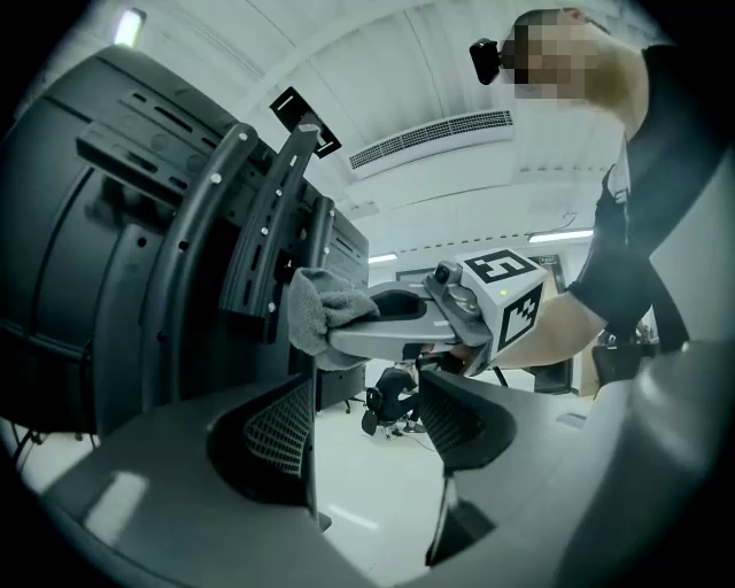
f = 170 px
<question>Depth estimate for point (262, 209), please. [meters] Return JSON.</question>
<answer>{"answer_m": 0.262}</answer>
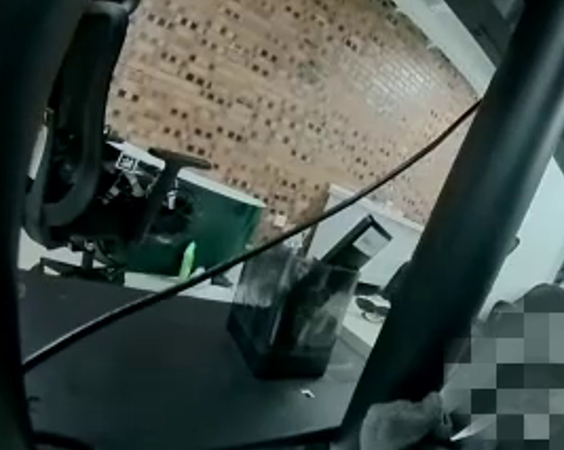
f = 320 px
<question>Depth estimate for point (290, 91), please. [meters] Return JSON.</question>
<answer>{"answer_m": 2.518}</answer>
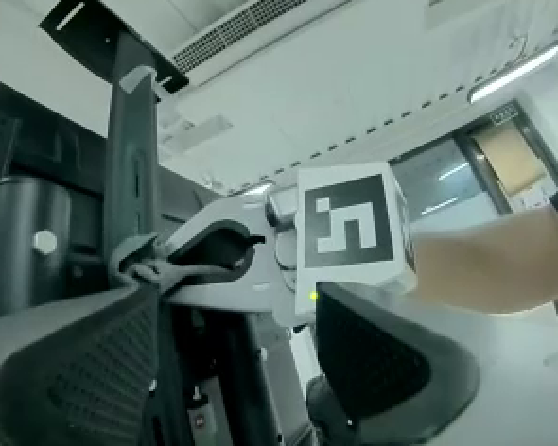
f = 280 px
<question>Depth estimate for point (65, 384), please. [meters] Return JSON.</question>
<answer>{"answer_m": 0.050}</answer>
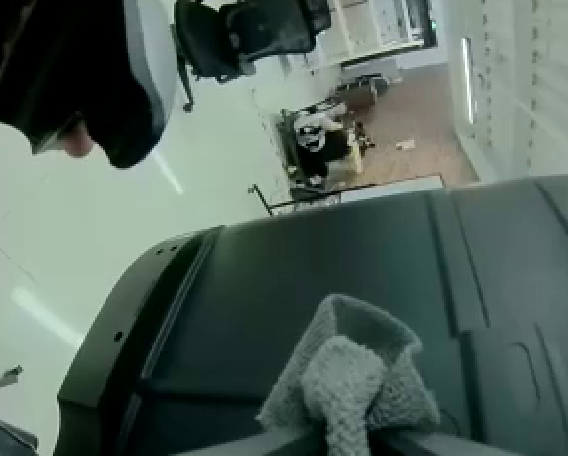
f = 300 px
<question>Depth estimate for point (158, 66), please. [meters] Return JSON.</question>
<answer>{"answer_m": 0.090}</answer>
